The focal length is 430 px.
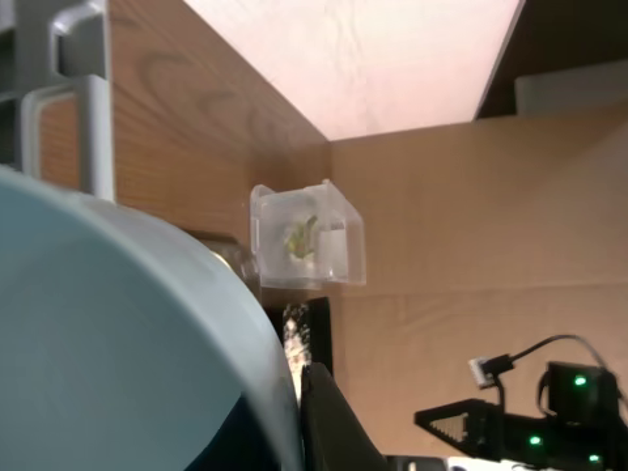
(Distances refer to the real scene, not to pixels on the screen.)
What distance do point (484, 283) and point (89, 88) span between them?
1.012 meters

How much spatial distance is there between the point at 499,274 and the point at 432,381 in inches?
12.11

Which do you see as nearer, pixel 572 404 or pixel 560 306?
pixel 572 404

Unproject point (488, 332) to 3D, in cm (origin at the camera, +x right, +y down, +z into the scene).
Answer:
(41.1, 23.1, 103.2)

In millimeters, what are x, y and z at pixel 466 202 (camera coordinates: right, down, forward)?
(362, -80, 1042)

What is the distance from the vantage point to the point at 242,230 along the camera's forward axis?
54.0 cm

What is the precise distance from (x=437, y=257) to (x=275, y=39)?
691 mm

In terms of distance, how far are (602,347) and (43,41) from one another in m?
1.143

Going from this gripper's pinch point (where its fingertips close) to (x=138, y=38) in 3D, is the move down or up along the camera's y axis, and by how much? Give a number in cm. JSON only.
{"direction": "up", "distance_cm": 20.5}

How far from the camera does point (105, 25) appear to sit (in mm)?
174

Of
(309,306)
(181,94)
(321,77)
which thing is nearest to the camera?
(181,94)

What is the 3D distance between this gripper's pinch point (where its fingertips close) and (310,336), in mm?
689

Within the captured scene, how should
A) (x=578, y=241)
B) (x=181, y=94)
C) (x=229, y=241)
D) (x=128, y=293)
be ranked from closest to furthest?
(x=128, y=293), (x=181, y=94), (x=229, y=241), (x=578, y=241)

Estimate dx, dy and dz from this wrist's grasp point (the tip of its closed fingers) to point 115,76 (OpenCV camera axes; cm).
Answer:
(-15.1, -16.0, 23.2)

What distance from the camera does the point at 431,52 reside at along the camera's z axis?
2.123 feet

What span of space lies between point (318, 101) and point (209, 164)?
1.330ft

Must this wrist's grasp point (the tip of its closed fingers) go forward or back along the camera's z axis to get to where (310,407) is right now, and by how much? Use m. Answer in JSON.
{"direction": "back", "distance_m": 0.023}

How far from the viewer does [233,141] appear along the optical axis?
53.7 cm

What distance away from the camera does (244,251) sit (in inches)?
20.53

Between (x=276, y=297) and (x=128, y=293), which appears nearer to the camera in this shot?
(x=128, y=293)

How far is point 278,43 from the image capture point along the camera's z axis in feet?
1.844

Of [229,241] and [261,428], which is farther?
[229,241]

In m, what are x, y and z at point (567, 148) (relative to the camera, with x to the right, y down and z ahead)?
(0.566, -0.195, 0.987)

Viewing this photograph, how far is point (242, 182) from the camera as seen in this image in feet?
1.816

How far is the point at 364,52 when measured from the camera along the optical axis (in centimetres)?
62.0

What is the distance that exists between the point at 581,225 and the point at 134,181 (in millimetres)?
979

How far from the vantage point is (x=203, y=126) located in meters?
0.462
